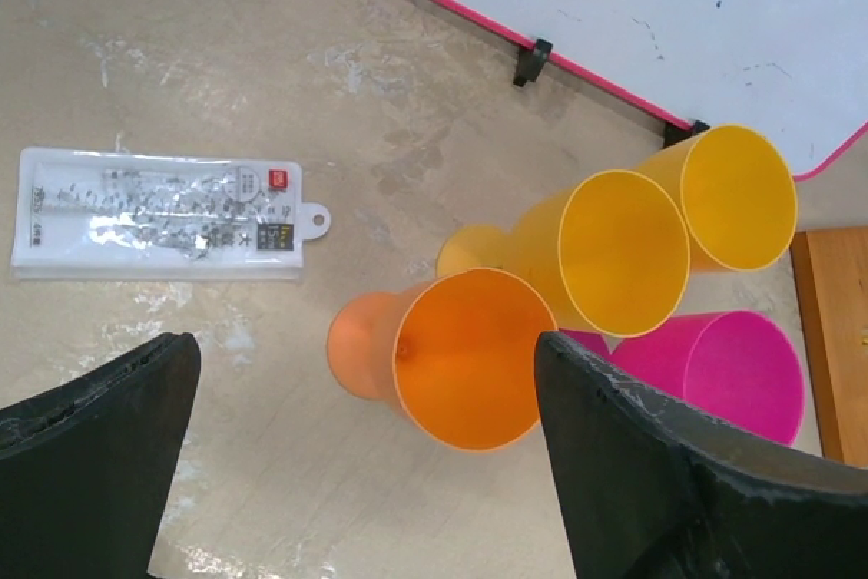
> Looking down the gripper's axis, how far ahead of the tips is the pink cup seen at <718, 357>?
117 mm
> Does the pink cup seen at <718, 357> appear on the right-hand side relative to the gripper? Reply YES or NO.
YES
